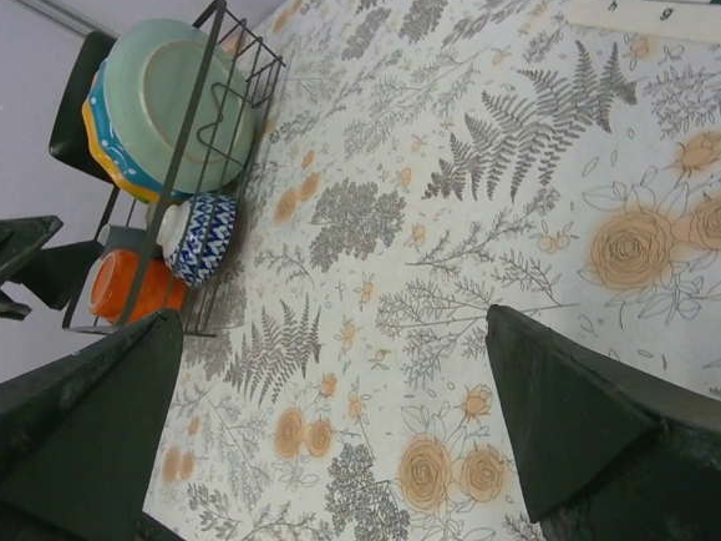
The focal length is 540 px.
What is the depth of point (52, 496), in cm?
8.2
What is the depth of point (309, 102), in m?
0.61
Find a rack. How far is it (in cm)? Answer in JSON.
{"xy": [216, 18], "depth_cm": 61.6}
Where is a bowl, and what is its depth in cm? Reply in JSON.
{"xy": [201, 220], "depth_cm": 58.4}
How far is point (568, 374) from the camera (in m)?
0.10
